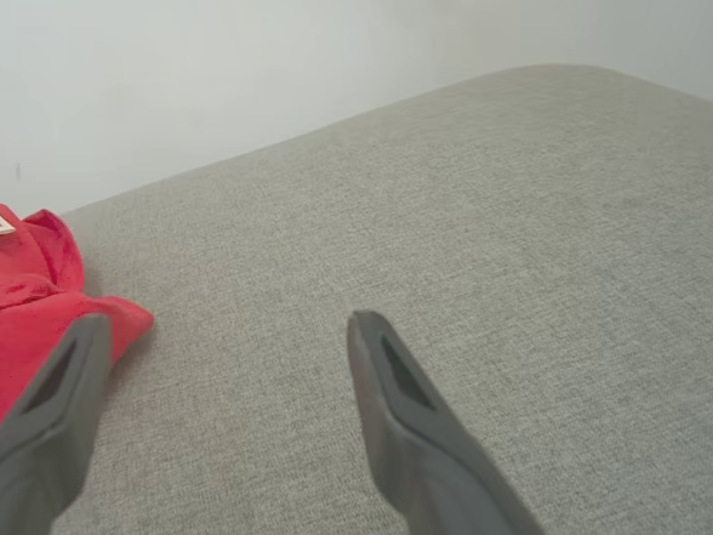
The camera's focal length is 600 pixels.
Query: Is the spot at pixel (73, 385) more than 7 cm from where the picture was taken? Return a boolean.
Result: True
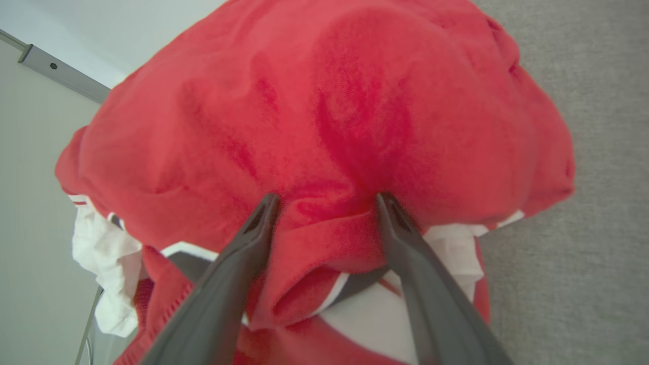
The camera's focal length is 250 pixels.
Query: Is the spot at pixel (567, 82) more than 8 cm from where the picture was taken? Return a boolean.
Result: True
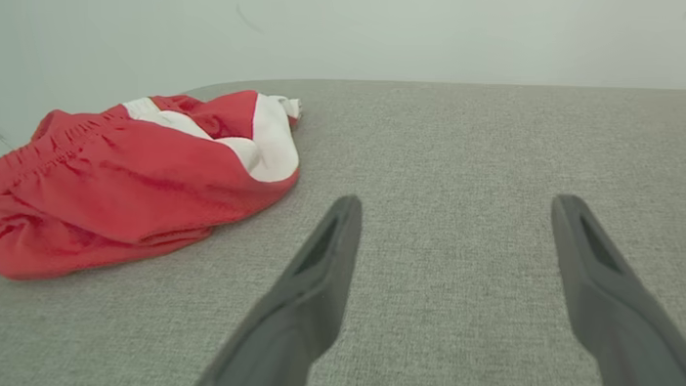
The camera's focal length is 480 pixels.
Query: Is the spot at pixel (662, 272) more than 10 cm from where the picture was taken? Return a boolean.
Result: True
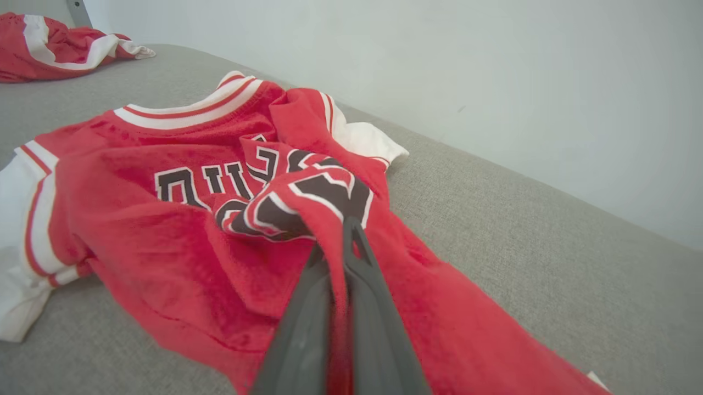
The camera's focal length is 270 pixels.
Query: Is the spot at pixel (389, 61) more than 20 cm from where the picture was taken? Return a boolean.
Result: True
